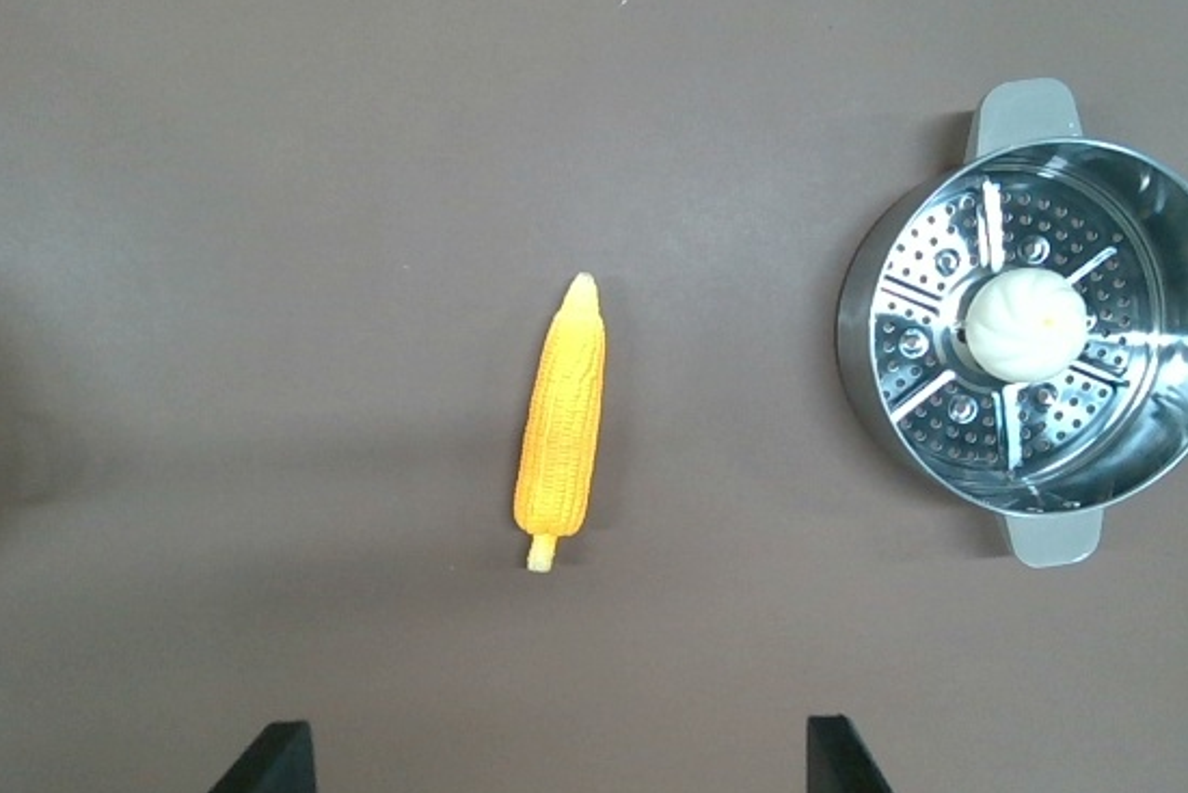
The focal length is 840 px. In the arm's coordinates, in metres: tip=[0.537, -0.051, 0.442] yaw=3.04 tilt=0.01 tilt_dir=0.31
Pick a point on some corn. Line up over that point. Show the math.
Corn: pixel (567, 392)
Where the gripper would land: (603, 435)
Error right in the picture ≈ -0.024 m
Error up in the picture ≈ 0.035 m
Picture right, in the arm's axes = (cos(yaw), sin(yaw)) = (cos(3.04), sin(3.04)) = (-0.995, 0.101)
Picture up, in the arm's axes = (-sin(yaw), cos(yaw)) = (-0.101, -0.995)
Move = error right * picture right + error up * picture up = -0.024 * (-0.995, 0.101) + 0.035 * (-0.101, -0.995) = (0.020, -0.037) m
New position = tip + move = (0.537, -0.051) + (0.020, -0.037) = (0.557, -0.088) m
Length of the move = sqrt(0.020^2 + (-0.037)^2) = 0.042 m
Already lined up (within 0.02 m)? 0.042 >= 0.02, so no
